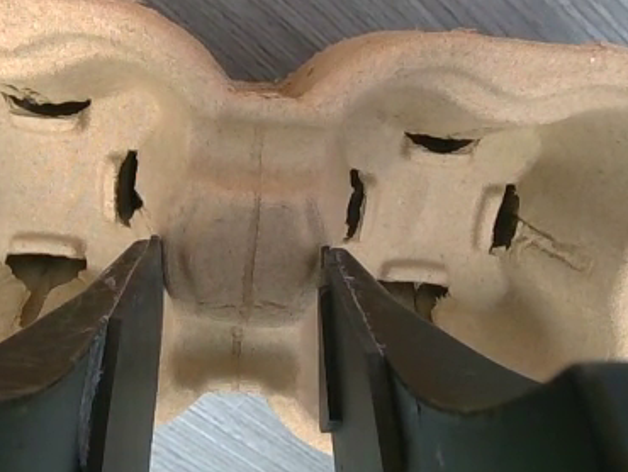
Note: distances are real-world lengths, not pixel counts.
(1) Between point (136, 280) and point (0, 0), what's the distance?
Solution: 6.4 centimeters
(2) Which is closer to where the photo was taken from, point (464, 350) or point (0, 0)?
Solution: Point (464, 350)
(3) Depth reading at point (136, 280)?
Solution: 11.4 centimeters
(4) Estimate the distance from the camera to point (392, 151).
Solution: 17.5 centimeters
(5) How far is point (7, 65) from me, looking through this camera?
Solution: 13.1 centimeters
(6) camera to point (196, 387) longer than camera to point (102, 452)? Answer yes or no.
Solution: Yes
